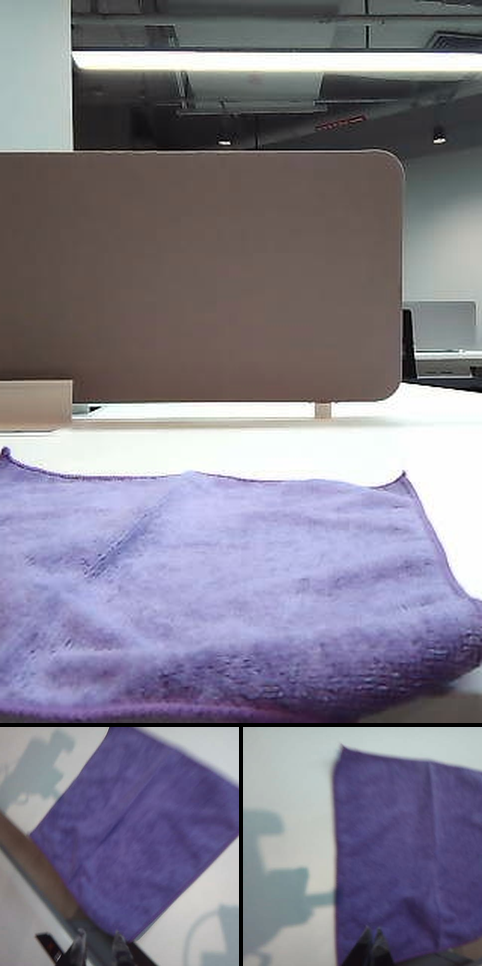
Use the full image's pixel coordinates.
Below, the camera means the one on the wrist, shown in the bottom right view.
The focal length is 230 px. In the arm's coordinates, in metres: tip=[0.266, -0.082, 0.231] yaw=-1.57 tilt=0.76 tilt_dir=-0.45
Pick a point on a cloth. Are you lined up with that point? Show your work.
Cloth: at (421, 852)
Spot straight below the gripper: (323, 901)
Gap right in the image ~ 0.136 m
Gap up in the image ~ 0.071 m
Image right, in the arm's axes = (cos(yaw), sin(yaw)) = (cos(-1.57), sin(-1.57)) = (0.001, -1.000)
Image up, in the arm's axes = (-sin(yaw), cos(yaw)) = (1.000, 0.001)
Move = gap right * image right + gap up * image up = 0.136 * (0.001, -1.000) + 0.071 * (1.000, 0.001) = (0.071, -0.136) m
Target = tip + move = (0.266, -0.082) + (0.071, -0.136) = (0.337, -0.218) m
Distance to move = sqrt(0.071**2 + (-0.136)**2) = 0.153 m
Lined up (within 0.02 m)? 0.153 >= 0.02, so no
